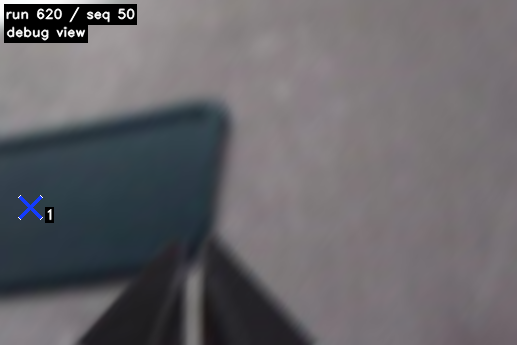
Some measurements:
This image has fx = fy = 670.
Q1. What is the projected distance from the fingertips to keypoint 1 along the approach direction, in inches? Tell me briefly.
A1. About 10.9 in.

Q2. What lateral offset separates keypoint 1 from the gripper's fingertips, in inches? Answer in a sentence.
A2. It comes to 4.1 in to the left.

